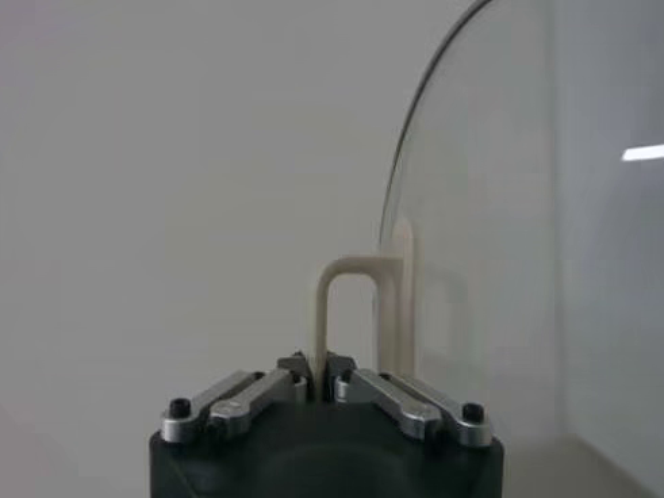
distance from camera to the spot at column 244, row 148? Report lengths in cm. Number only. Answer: 53.0
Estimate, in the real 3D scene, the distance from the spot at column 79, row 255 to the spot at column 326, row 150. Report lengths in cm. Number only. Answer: 33.9
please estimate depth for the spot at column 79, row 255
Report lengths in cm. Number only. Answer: 54.3
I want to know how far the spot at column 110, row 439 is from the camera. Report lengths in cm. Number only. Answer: 54.7
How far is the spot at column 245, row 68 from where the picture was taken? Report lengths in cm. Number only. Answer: 52.7
